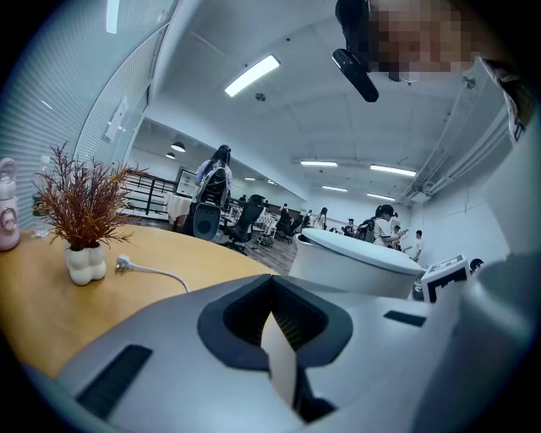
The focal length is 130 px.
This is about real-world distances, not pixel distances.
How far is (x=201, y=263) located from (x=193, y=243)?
0.179 m

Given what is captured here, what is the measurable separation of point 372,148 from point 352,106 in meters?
1.649

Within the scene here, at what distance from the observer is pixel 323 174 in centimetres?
532.3

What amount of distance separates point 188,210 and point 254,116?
11.073ft

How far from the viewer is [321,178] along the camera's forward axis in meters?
5.529

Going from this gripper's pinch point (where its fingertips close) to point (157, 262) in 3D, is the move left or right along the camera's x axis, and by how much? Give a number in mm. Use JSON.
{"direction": "left", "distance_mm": 358}

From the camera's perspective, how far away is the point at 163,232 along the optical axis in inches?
20.14

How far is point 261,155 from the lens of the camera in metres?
4.370

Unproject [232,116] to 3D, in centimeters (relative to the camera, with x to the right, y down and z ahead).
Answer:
(-109.4, -283.0, 310.8)

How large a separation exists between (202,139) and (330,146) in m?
3.959

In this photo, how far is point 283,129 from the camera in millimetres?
3746

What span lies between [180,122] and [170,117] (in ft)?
0.849

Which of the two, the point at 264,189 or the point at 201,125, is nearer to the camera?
the point at 201,125

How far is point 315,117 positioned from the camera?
111.49 inches

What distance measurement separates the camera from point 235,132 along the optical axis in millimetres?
3372

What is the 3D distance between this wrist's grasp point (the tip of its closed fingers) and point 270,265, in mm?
2305

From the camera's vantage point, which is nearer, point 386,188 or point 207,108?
point 207,108

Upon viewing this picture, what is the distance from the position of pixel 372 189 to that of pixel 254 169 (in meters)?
4.920

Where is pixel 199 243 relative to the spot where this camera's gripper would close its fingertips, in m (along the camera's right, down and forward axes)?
(-0.361, 0.095, 0.463)

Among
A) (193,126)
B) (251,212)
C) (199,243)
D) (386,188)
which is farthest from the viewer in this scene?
(386,188)

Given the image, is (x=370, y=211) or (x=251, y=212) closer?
(x=251, y=212)

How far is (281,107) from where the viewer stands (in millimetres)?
2836

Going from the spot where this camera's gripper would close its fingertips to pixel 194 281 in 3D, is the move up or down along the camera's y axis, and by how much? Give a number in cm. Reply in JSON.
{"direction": "down", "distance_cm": 14.7}

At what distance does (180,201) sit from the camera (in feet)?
6.342

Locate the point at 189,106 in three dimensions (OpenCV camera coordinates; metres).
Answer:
(-1.933, -2.551, 2.208)

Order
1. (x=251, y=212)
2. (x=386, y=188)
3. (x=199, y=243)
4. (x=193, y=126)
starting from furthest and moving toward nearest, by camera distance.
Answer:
(x=386, y=188), (x=193, y=126), (x=251, y=212), (x=199, y=243)

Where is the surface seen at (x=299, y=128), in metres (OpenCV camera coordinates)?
(0.915, -2.638, 3.507)
